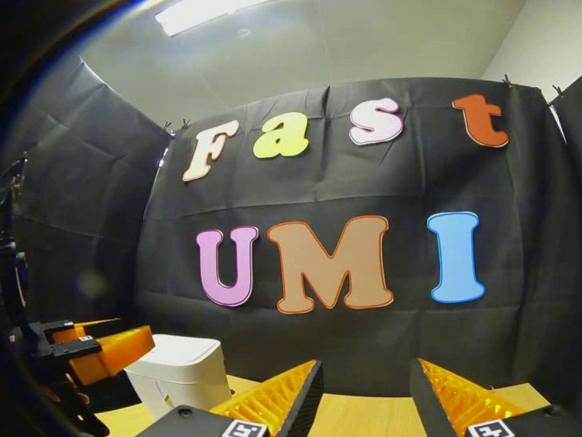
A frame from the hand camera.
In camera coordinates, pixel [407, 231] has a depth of 67.9 centimeters.
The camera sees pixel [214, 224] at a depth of 96.5 centimeters.
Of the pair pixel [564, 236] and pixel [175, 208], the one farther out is pixel [175, 208].
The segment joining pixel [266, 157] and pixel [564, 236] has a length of 108.9 centimeters.
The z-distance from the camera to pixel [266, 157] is 99.3 centimeters.
